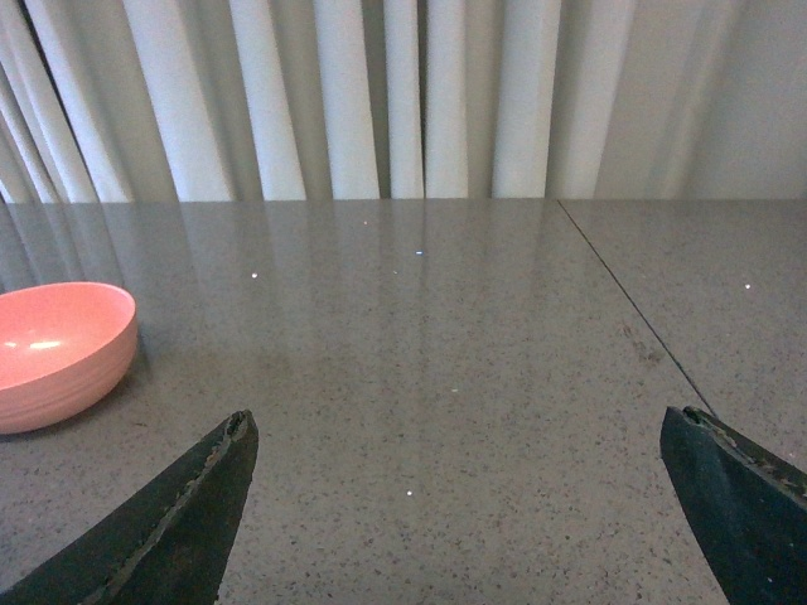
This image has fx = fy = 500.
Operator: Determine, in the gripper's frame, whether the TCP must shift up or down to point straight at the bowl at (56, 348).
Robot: Down.
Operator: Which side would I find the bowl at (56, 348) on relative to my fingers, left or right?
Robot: Left.
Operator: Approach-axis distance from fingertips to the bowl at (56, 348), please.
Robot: Approximately 0.235 meters.
